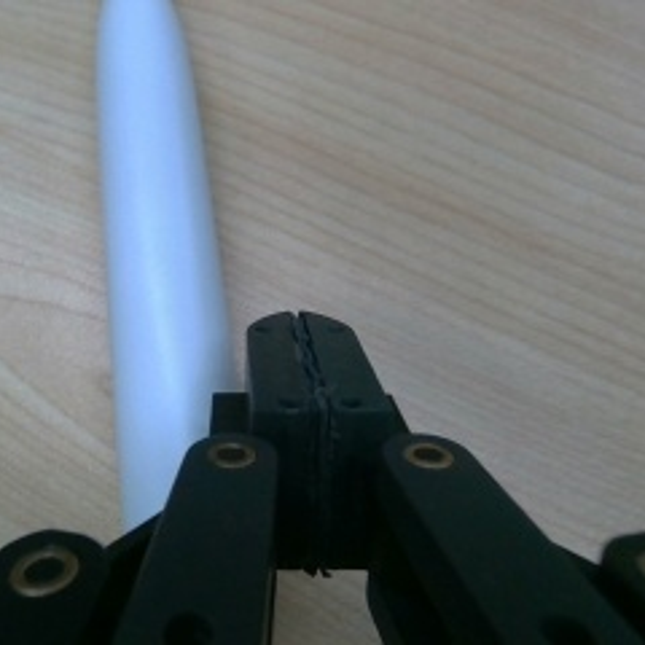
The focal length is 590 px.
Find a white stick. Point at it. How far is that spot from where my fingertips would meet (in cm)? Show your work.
Where the fingertips would meet: pixel (292, 367), depth ≈ 11.2 cm
White stick: pixel (165, 288), depth ≈ 12.3 cm
Ahead = object depth - fingertip depth = 12.3 - 11.2 = 1.1 cm
Right of the fingertips ≈ -2.6 cm
Down from the fingertips ≈ -1.6 cm
Straight-line distance = sqrt(ahead^2 + right^2 + down^2) = sqrt(1.1^2 + (-2.6)^2 + (-1.6)^2) = 3.2 cm
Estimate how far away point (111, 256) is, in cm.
13.0
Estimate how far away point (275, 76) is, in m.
0.160
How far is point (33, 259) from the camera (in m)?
0.142
